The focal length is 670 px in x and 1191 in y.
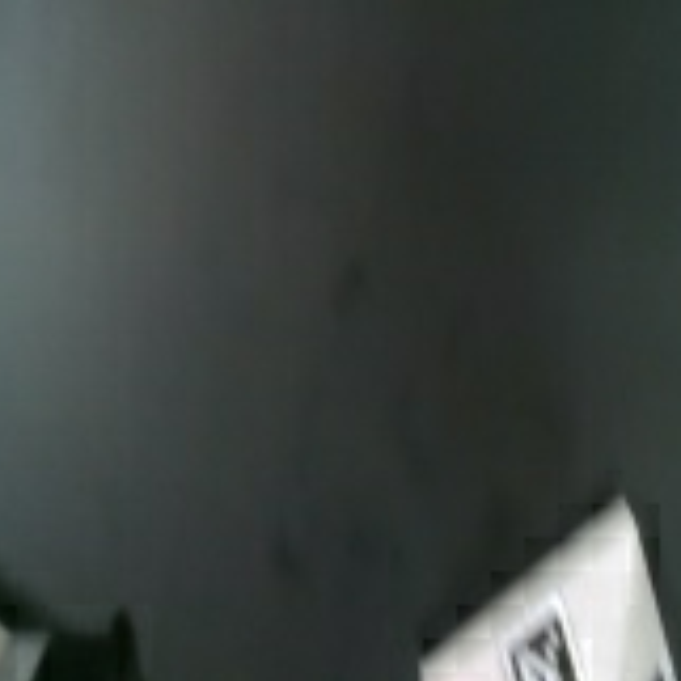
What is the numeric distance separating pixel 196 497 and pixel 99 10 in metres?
0.101

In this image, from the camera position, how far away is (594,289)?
0.232m

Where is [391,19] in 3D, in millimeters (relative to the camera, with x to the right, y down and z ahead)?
(17, -61, 222)

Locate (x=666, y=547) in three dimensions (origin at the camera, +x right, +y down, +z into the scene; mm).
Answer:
(123, 44, 246)

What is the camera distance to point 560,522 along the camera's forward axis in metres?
0.247

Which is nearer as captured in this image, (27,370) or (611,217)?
(611,217)

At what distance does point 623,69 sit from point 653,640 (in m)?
0.116

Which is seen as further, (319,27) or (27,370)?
(27,370)

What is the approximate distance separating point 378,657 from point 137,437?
10.2 centimetres

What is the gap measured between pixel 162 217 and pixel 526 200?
0.416ft

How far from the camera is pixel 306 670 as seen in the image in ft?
0.863

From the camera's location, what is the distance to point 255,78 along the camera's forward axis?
0.750 ft

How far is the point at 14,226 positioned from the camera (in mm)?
242

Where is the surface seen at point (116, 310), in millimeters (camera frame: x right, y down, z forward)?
(-79, -6, 245)

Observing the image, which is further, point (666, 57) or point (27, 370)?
point (27, 370)

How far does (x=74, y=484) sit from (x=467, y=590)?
0.486 ft

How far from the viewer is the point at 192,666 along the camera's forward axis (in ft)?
0.871

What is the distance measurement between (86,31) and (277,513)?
114 millimetres

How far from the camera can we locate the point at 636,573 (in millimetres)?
235

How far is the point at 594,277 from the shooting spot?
0.759 feet

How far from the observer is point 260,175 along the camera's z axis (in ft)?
0.766
